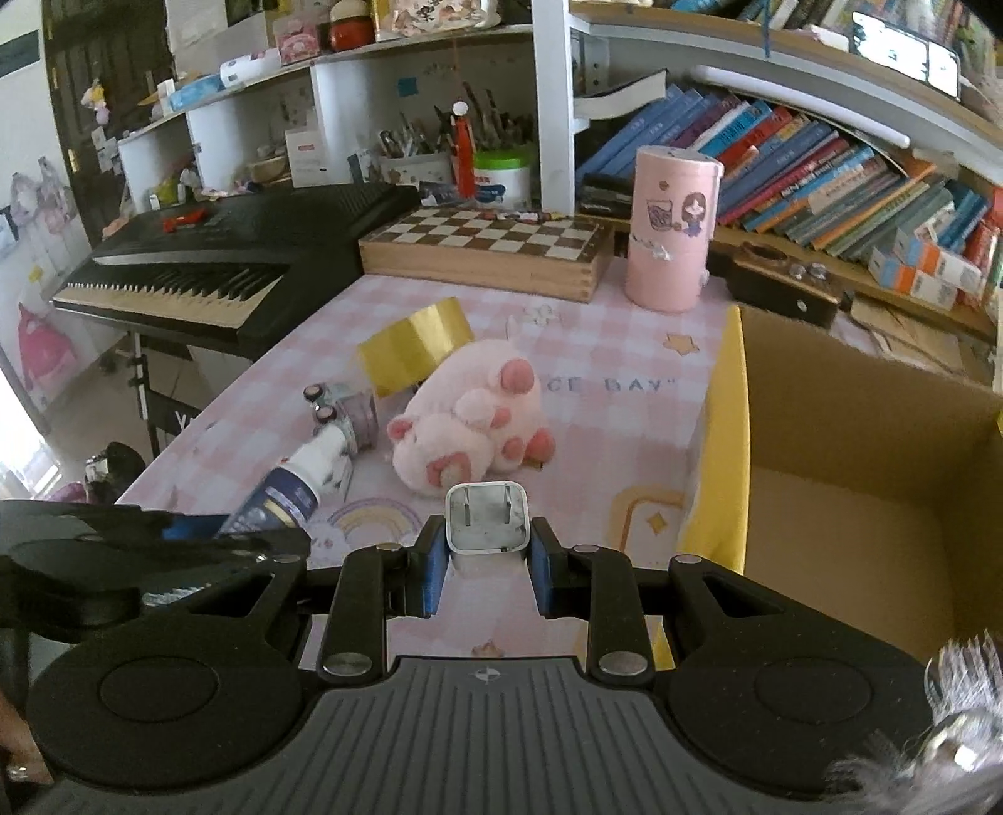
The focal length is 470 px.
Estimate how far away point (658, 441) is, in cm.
32.3
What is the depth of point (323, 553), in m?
0.270
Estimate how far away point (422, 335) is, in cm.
31.0
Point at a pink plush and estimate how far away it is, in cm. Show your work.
Location: (475, 417)
Endpoints: (390, 438), (540, 393)
Apparent size = sqrt((540 - 390)**2 + (438 - 393)**2) = 157 px
Physical size ~ 9.5 cm
Depth = focal length * physical size / apparent size = 470 * 9.5 / 157 = 28.4 cm
